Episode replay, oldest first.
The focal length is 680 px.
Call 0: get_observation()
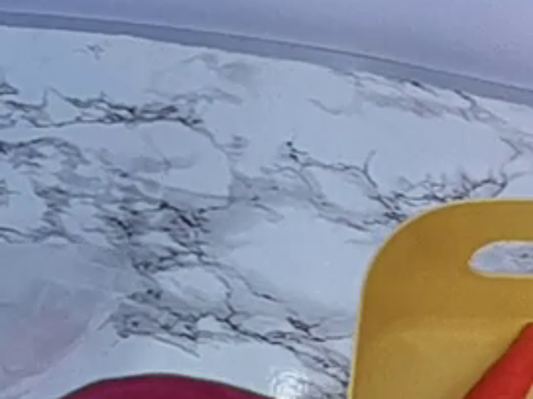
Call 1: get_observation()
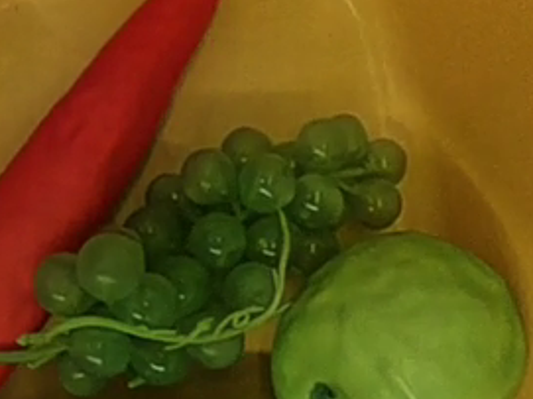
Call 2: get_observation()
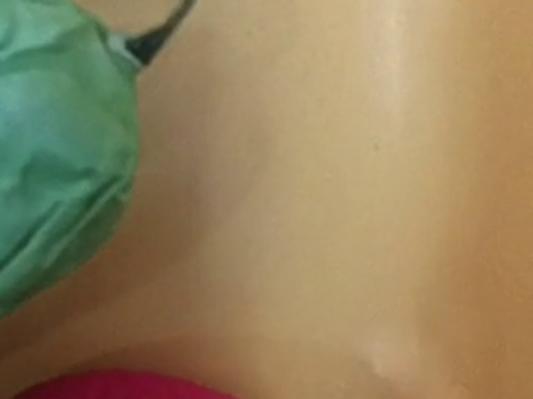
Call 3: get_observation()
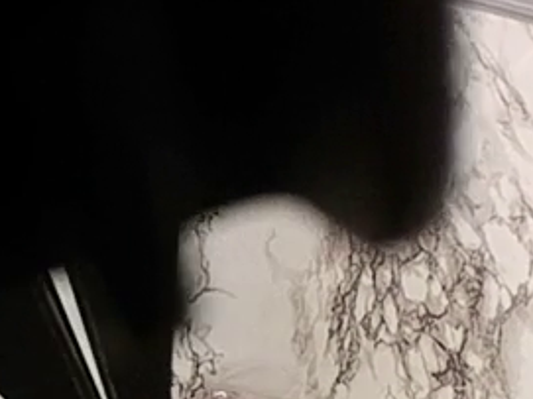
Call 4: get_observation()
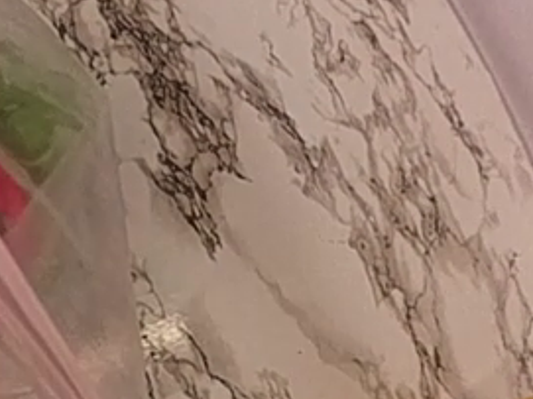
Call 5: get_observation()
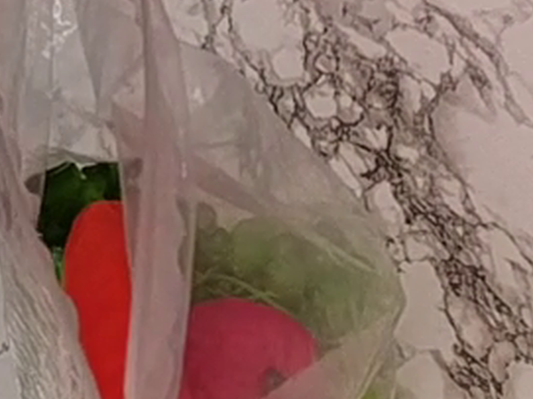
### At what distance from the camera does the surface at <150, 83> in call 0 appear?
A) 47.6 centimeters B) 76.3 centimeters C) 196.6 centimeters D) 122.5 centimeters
A

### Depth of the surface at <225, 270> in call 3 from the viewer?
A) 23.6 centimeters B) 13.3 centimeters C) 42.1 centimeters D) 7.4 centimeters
C

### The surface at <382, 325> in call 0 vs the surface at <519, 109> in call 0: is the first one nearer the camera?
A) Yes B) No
A

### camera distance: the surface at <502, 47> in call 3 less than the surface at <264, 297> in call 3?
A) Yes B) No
B

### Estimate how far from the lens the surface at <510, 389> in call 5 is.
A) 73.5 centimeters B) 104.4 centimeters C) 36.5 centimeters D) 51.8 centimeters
C

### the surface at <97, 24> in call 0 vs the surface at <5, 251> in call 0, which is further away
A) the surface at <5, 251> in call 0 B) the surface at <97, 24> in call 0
B

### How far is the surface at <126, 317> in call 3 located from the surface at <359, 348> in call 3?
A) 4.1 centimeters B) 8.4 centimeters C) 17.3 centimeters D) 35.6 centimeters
D

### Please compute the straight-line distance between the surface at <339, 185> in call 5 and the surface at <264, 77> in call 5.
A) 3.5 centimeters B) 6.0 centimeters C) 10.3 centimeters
C

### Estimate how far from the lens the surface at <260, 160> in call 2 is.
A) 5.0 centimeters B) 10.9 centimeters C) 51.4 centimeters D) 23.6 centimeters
B

